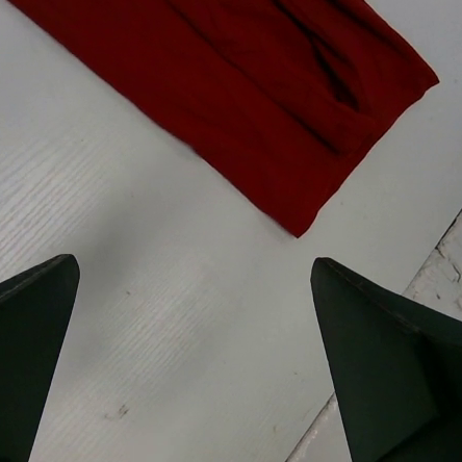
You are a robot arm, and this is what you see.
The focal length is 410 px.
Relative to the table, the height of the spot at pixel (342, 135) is 1.2 inches.
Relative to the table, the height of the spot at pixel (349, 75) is 0.9 inches.
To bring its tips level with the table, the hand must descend 6.3 inches.
